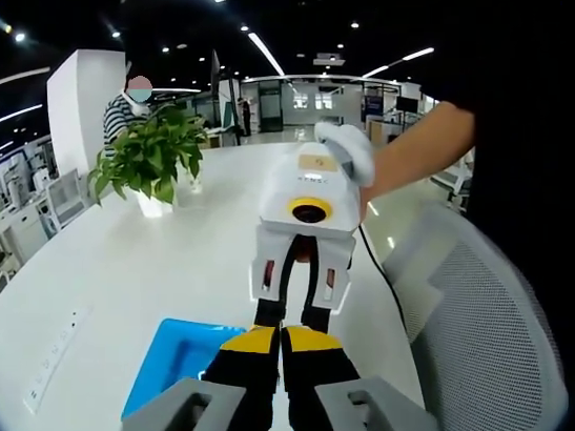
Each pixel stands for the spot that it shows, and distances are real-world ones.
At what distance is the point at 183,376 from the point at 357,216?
0.928 feet

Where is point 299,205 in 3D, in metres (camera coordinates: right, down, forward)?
(0.007, -0.006, 0.142)

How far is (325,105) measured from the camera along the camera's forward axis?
18.479ft

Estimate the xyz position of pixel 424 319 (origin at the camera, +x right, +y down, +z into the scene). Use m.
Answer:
(0.216, 0.158, 0.272)

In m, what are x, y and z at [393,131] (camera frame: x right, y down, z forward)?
(2.535, -2.011, 4.614)

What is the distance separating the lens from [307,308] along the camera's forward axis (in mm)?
161

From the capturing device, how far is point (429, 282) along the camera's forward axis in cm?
29.6

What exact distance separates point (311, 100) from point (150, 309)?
636.1 centimetres

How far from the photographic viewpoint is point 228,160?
49.52 inches

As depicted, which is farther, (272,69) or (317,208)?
(272,69)

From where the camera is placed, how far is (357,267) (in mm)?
401

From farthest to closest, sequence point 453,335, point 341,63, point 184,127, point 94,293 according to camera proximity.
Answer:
point 341,63, point 184,127, point 94,293, point 453,335

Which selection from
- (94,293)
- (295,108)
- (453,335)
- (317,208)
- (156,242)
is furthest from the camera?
(295,108)

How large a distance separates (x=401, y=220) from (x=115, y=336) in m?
2.472

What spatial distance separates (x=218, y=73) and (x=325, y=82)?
489.0 cm

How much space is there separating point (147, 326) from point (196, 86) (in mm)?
5876

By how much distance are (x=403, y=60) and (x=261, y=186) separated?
5657mm

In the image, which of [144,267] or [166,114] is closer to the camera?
[144,267]

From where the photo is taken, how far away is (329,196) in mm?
137

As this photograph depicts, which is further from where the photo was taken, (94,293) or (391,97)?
(391,97)

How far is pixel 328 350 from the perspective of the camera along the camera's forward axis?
7.6 cm

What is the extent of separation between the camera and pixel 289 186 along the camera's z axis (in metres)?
0.138

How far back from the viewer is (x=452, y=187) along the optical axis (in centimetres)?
174.6
